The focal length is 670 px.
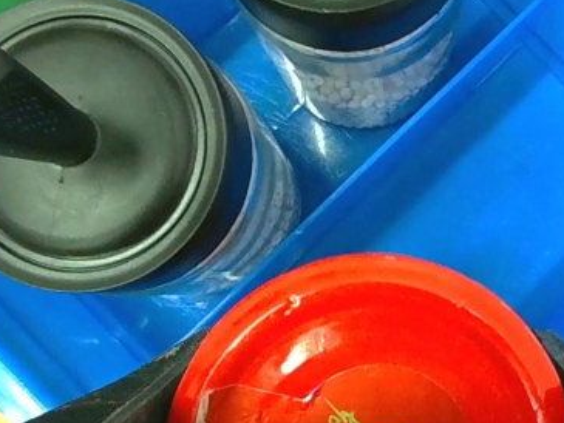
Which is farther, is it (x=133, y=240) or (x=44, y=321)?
(x=44, y=321)

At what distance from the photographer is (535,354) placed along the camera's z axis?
0.097 m

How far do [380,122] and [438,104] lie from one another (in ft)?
0.153

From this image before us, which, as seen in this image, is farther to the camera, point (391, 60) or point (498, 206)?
point (498, 206)

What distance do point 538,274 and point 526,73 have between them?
7.5 cm

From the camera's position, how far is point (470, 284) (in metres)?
0.102

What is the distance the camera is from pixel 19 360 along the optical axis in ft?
0.573

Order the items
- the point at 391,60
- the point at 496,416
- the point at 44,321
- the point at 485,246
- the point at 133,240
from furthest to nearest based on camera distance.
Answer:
the point at 485,246 → the point at 44,321 → the point at 391,60 → the point at 133,240 → the point at 496,416

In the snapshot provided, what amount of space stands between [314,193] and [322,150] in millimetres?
16

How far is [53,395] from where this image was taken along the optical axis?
173 millimetres

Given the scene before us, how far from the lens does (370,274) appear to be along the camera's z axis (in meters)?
0.103

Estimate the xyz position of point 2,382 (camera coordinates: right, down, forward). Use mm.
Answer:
(-66, 42, 172)

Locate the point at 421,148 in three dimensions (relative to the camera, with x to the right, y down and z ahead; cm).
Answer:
(5.2, -2.3, 24.5)

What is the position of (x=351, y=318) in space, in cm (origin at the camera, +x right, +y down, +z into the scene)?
(1.1, 1.6, 10.1)

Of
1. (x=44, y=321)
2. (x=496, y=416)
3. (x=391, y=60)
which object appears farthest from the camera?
(x=44, y=321)

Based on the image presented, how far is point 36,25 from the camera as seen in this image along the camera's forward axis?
0.490 feet

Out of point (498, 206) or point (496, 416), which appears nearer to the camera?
point (496, 416)

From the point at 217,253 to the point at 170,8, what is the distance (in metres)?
0.097

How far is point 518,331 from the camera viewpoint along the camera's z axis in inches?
3.88

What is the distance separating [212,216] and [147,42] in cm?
3.7

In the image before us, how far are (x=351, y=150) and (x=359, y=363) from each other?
0.156 m

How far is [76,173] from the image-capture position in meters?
0.142

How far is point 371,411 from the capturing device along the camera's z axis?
9.8cm
